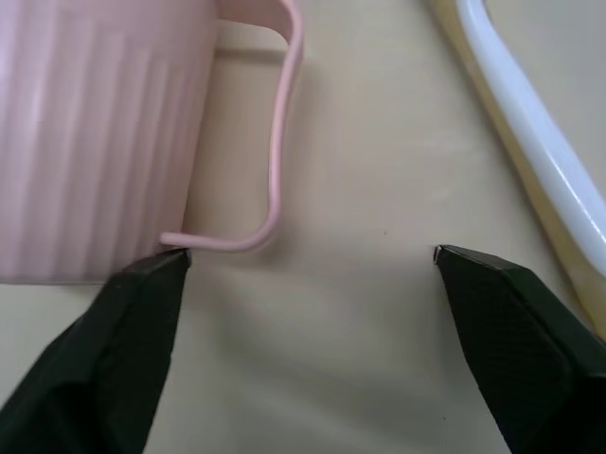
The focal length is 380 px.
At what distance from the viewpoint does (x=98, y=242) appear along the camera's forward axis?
7.5 cm

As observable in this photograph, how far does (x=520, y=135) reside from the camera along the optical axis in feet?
0.301

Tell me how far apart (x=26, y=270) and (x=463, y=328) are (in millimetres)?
93

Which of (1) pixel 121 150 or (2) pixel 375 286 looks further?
(2) pixel 375 286

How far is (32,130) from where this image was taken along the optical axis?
0.217ft

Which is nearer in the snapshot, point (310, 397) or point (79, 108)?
point (79, 108)

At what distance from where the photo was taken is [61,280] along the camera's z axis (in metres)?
0.074

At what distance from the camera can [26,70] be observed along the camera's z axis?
6.3cm

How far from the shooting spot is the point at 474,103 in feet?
0.348

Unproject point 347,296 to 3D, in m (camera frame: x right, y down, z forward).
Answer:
(0.014, 0.020, 0.106)

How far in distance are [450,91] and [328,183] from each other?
0.045 metres

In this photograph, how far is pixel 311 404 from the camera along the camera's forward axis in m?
0.103

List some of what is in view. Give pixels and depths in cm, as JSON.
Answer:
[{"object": "toothbrush", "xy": [530, 143], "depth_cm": 9.0}]

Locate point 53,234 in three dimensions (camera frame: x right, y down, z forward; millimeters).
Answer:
(-47, 1, 71)

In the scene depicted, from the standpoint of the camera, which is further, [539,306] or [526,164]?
[526,164]

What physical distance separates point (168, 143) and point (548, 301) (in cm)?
8.3

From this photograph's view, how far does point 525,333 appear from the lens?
64mm

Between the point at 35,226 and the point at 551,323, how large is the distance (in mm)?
93
